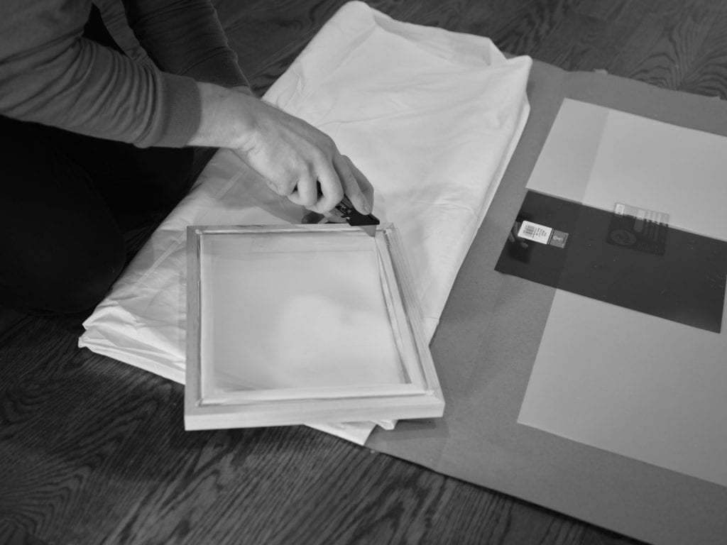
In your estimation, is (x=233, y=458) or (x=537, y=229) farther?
(x=537, y=229)

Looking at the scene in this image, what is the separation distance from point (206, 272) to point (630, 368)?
64 centimetres

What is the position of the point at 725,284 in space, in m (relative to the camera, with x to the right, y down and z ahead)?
(0.61, 0.02, 1.24)

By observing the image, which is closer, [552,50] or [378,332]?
[378,332]

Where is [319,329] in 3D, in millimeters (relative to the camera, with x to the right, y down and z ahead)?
(-63, 81, 1031)

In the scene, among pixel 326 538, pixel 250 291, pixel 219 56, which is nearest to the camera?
pixel 326 538

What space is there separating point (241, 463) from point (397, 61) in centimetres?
98

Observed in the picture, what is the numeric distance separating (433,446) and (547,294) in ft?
1.17

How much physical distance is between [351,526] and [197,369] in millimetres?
275

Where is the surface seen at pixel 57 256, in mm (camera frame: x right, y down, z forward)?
(-427, -22, 1017)

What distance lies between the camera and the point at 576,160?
4.74 feet

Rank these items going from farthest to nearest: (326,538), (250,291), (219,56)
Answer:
(219,56), (250,291), (326,538)

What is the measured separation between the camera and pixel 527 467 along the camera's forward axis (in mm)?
973

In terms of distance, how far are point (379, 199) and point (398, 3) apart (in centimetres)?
94

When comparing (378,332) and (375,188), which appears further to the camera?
(375,188)

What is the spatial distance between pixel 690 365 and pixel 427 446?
44cm

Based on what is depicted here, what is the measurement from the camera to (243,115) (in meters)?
0.95

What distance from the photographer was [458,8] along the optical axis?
1.98 metres

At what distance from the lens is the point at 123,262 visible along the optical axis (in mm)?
1111

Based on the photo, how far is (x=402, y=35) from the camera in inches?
66.4

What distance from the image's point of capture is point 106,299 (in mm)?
1063

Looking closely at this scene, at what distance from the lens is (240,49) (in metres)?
1.77

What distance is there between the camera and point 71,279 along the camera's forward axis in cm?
103
